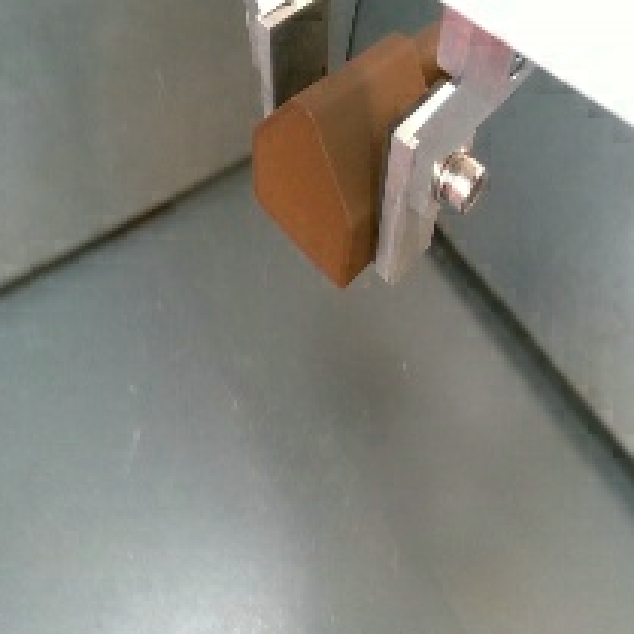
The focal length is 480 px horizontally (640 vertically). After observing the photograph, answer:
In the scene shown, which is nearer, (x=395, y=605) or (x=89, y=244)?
(x=395, y=605)

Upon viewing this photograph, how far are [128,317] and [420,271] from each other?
15.3 cm

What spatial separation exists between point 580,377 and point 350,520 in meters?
0.115

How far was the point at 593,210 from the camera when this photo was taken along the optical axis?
21.8 cm

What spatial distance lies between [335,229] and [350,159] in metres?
0.015

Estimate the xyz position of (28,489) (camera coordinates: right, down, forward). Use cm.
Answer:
(-12.1, 5.4, 19.9)

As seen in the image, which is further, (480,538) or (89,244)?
(89,244)

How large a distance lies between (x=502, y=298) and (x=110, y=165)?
0.686ft

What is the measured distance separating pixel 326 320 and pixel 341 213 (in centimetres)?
11.8

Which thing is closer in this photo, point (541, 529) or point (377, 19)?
point (541, 529)

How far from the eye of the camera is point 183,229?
0.264 m

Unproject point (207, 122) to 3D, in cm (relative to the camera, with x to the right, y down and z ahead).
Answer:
(-6.2, -8.3, 26.7)

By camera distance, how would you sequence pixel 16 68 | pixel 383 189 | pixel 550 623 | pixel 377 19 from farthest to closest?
pixel 377 19, pixel 16 68, pixel 550 623, pixel 383 189

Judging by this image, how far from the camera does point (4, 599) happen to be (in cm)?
18.1

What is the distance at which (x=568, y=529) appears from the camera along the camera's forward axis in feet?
0.663

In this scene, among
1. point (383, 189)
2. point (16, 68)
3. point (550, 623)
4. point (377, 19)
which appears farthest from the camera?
point (377, 19)

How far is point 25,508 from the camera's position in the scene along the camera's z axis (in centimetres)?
19.6

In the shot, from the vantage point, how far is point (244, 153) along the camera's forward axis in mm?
279

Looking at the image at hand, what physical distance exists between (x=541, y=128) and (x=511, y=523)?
142mm

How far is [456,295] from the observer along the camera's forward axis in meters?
0.253

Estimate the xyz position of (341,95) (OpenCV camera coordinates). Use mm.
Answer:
(7, -45, 126)

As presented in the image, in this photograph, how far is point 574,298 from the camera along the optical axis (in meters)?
0.220

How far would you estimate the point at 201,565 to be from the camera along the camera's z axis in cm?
19.0
